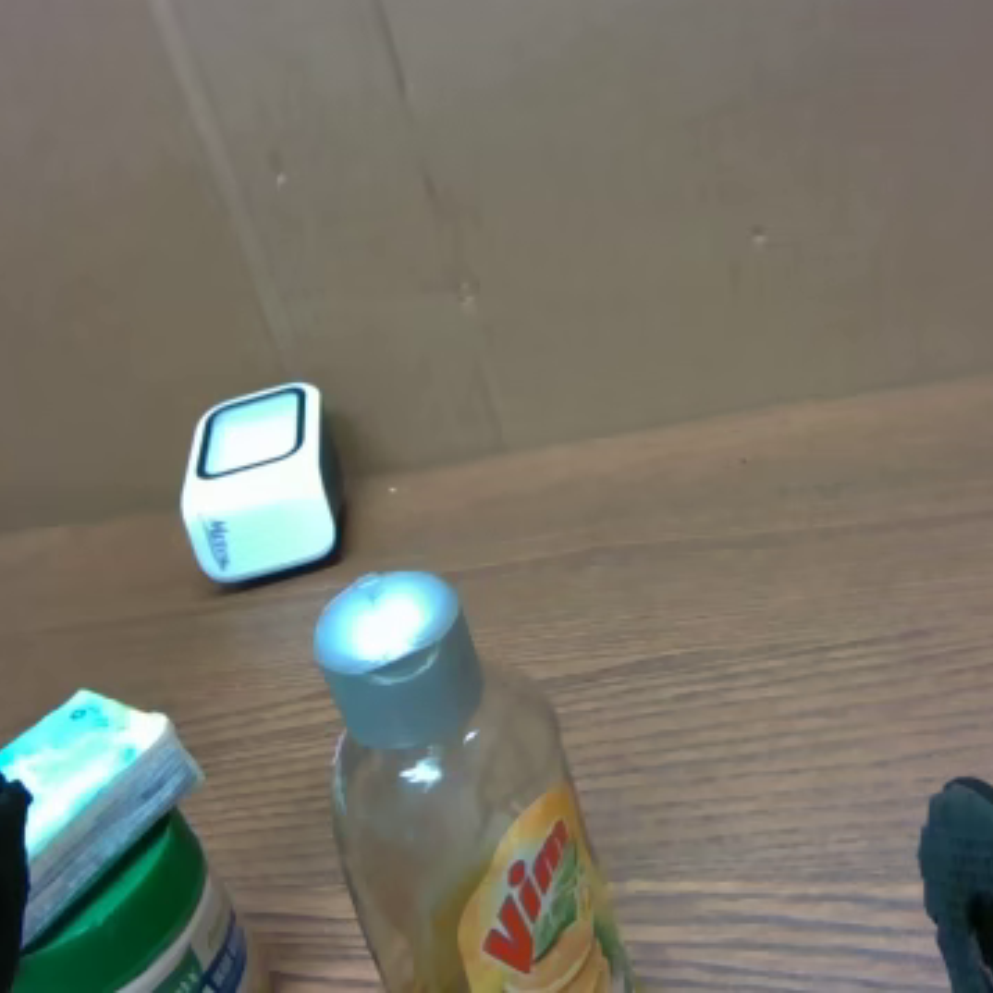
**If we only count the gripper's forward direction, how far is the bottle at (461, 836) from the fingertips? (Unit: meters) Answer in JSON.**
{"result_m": 0.067}

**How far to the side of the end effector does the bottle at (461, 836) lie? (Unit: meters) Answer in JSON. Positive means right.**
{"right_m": -0.007}

